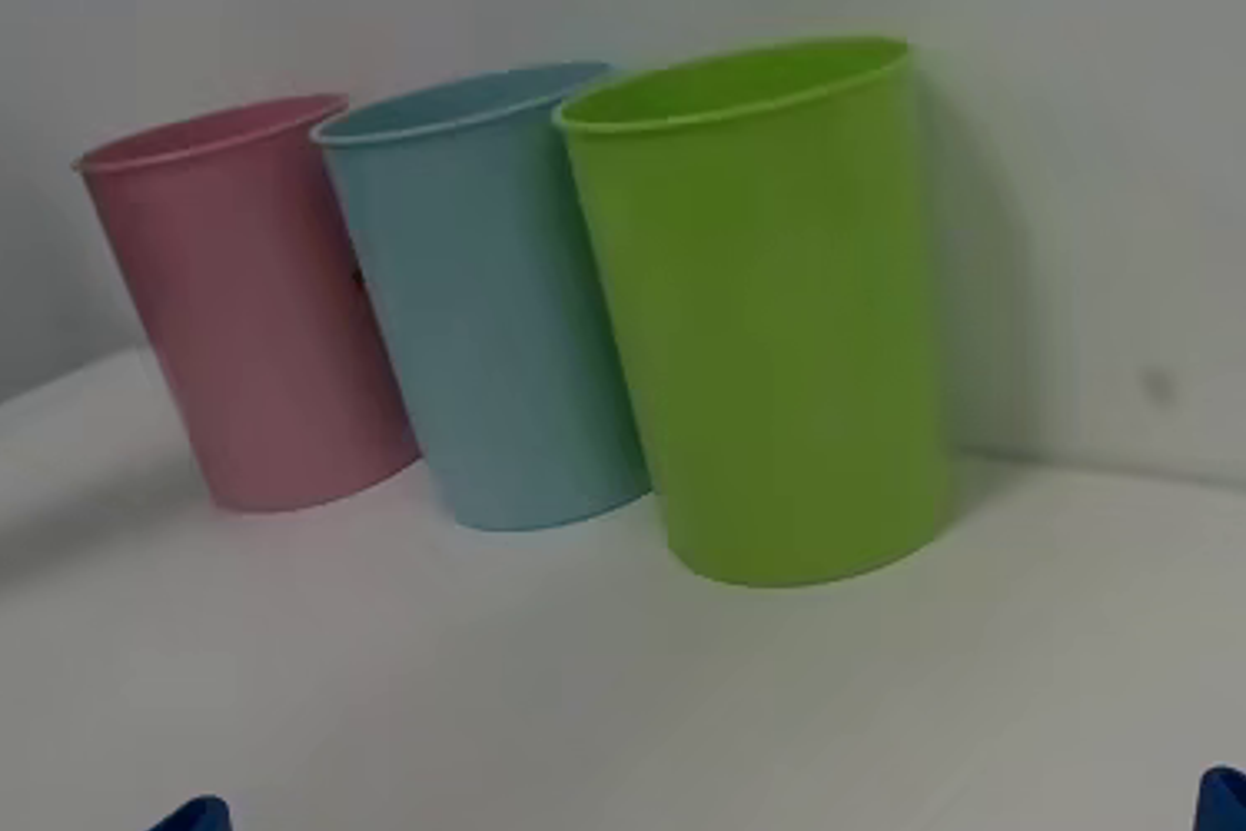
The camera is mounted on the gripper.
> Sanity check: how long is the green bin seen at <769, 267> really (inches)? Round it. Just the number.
10
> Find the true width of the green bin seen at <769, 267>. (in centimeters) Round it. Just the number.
14
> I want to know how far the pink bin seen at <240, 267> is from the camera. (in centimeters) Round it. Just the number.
70
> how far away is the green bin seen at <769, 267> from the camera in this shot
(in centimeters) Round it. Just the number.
52
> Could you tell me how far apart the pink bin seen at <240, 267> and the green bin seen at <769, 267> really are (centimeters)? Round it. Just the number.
33
